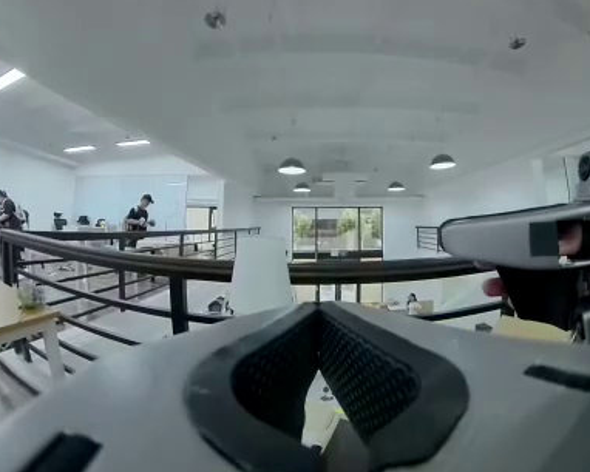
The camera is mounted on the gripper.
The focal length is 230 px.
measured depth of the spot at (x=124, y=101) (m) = 1.97
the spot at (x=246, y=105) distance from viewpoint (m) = 3.94
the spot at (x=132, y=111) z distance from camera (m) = 2.12
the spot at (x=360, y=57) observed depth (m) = 2.70
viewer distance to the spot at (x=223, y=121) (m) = 4.07
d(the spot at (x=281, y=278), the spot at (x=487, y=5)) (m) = 3.66
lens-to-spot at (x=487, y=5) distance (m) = 1.35
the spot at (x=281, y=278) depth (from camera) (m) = 0.56
